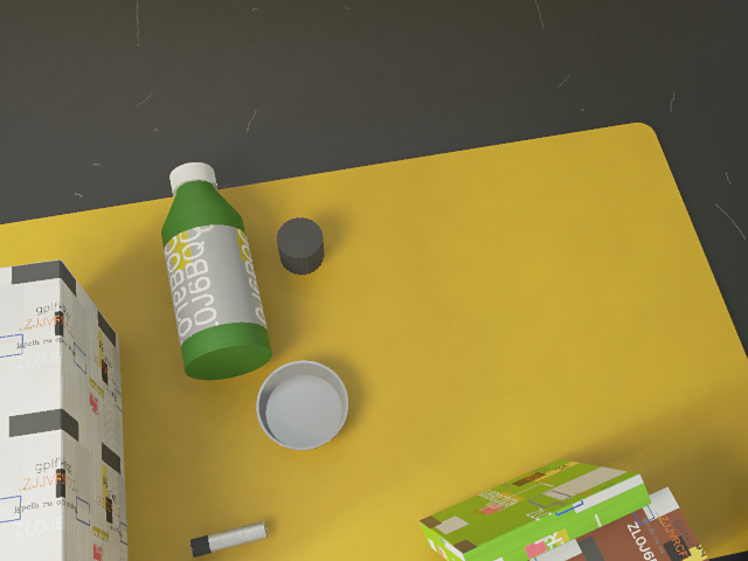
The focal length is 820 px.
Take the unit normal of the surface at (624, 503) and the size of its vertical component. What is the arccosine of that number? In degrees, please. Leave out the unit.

17

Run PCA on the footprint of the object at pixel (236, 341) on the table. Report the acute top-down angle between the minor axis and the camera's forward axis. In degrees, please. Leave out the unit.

75

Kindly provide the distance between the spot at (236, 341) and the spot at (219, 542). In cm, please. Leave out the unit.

11.7

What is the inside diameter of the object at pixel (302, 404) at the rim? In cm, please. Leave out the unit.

5.4

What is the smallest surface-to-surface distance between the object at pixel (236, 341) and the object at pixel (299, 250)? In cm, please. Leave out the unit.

1.9

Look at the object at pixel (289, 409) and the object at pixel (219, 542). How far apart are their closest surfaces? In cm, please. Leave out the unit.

4.4

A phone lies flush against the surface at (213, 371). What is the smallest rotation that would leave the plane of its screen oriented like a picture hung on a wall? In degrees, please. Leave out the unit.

0

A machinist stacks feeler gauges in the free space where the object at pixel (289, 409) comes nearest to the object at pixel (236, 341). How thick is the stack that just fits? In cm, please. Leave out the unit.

0.8

